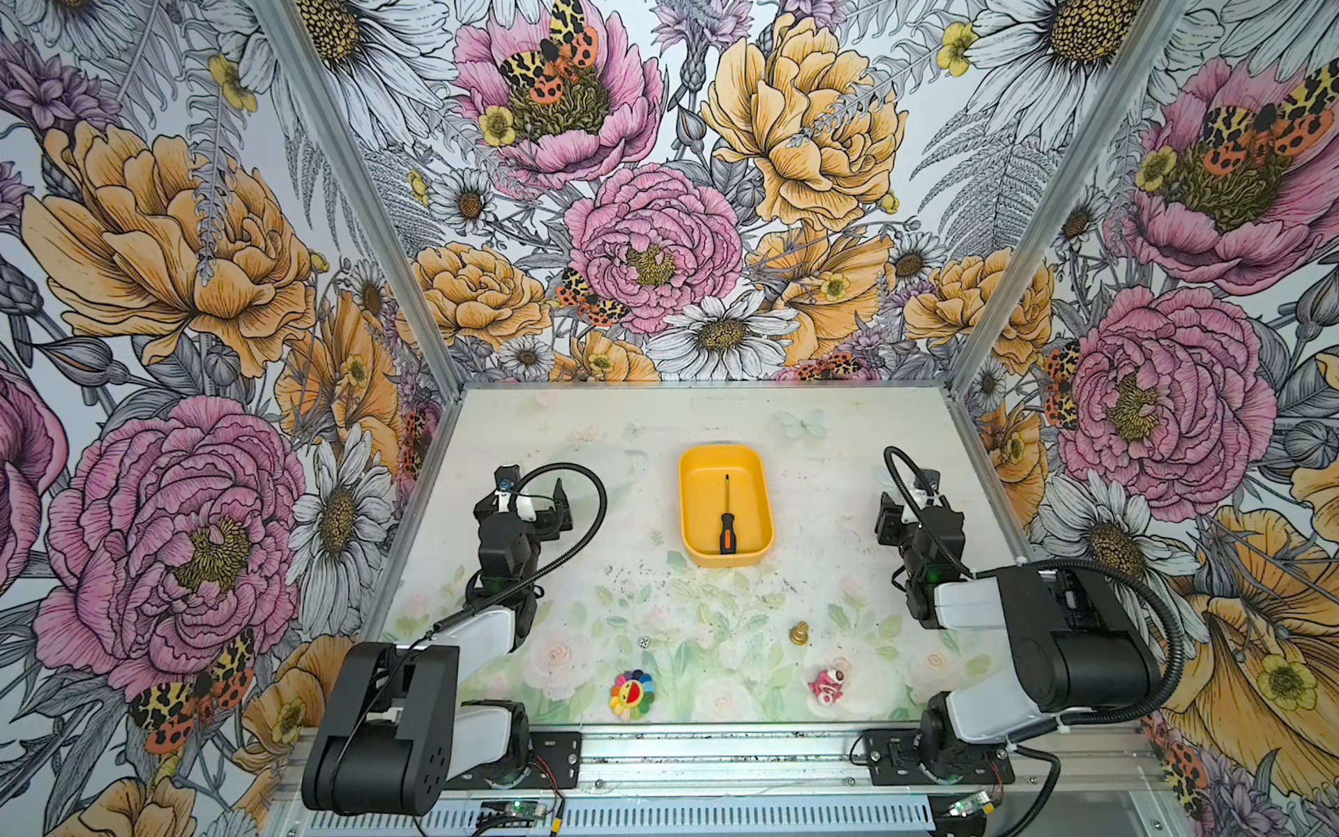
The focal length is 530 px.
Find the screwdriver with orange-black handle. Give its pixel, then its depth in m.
(728, 545), 0.944 m
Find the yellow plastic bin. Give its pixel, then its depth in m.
(703, 485), 1.054 m
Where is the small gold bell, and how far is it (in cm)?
(798, 635), 85.0 cm
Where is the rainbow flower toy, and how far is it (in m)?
(632, 692), 0.799 m
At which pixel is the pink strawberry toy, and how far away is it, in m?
(827, 685), 0.778 m
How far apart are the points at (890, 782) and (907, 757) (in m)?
0.043
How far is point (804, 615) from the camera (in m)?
0.899
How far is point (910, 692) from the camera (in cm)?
81.6
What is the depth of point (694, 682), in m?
0.824
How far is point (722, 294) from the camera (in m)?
1.096
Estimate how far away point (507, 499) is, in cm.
74.8
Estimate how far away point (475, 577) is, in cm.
69.6
